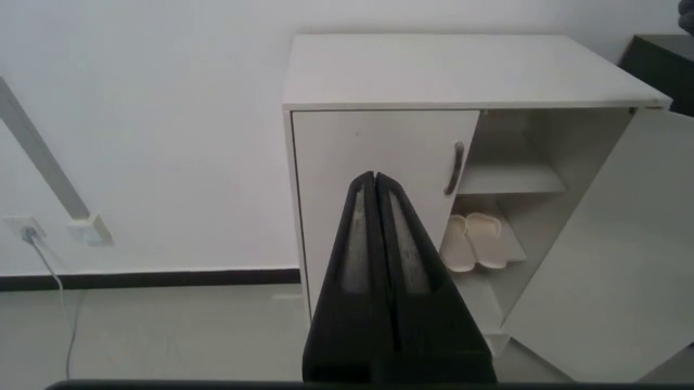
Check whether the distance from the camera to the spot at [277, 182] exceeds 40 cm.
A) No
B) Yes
B
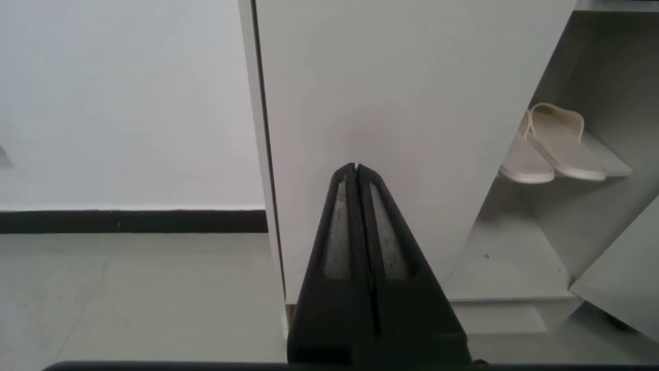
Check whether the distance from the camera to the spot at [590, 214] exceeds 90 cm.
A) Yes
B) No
B
